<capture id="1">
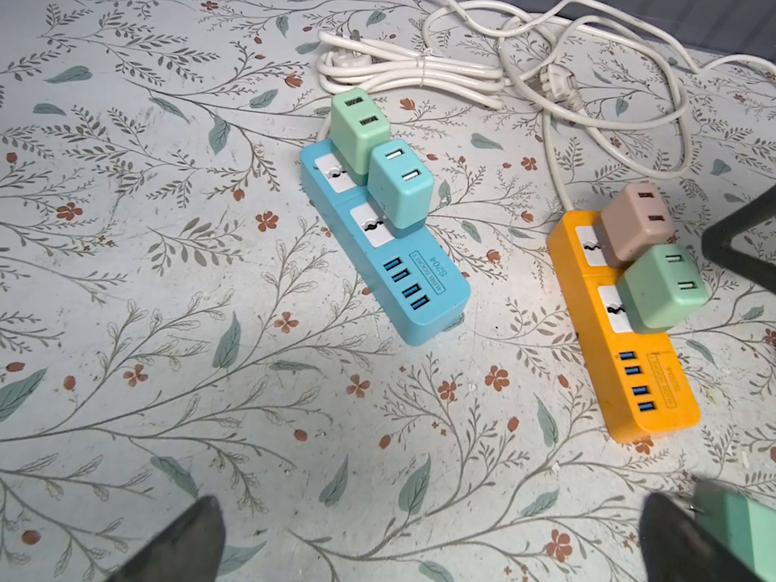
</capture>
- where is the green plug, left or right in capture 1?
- Right
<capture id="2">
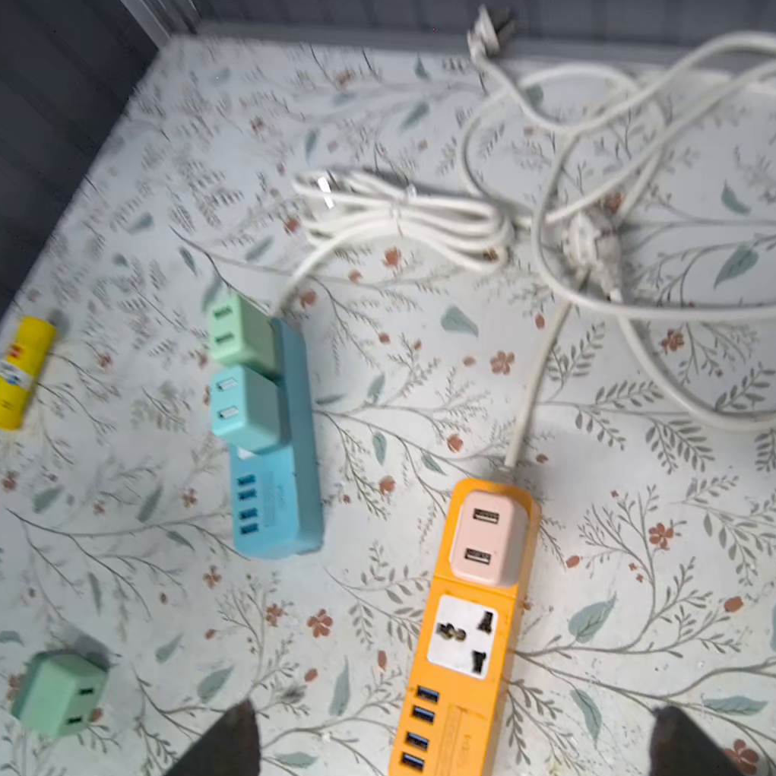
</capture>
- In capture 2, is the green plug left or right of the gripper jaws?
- Left
